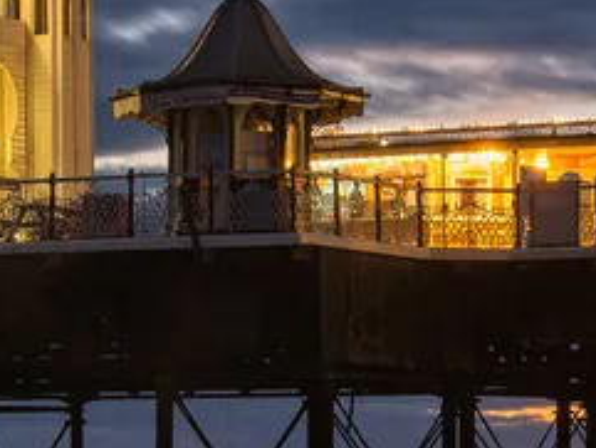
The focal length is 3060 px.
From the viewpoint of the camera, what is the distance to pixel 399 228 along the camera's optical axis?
166 ft

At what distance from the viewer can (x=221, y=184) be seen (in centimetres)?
4917

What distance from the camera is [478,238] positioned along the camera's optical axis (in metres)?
52.1

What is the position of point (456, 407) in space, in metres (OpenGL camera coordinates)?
(2.66, -3.07, -51.42)

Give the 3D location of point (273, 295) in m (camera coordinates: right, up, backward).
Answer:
(-0.39, -1.13, -48.13)

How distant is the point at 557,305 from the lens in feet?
168

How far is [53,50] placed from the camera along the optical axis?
257ft

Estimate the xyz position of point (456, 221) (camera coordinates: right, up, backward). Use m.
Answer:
(2.68, 0.04, -51.94)

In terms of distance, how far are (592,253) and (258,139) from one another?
5973mm

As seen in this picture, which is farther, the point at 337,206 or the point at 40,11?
the point at 40,11

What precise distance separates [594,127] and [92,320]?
26482mm

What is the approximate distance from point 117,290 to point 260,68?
507 centimetres

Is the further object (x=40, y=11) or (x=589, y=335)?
(x=40, y=11)

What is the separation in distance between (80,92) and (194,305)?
1218 inches

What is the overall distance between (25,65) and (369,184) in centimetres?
2918

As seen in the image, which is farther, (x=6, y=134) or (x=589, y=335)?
(x=6, y=134)

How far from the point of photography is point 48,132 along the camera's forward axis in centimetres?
7813

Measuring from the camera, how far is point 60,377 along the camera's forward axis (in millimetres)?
53631

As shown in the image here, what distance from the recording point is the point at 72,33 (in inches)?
3098

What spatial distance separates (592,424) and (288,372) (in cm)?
1025

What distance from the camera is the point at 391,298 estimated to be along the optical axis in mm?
49888
